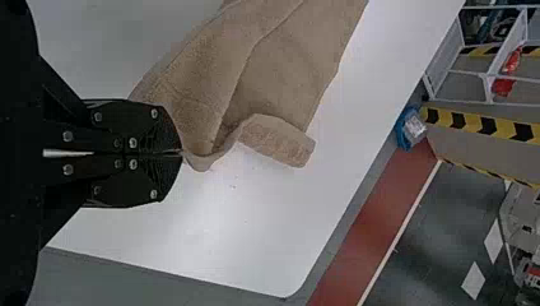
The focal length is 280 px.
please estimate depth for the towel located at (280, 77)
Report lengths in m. About 0.365 m.
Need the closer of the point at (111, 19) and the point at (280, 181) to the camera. The point at (111, 19) is nearer the lens.
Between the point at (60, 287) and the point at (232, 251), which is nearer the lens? The point at (232, 251) is the nearer one.
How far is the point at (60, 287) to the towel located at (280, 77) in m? I get 1.217 m.
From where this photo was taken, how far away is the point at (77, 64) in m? Roughly 0.239 m from the viewpoint.
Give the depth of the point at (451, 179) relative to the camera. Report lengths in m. I'd say 3.223 m.
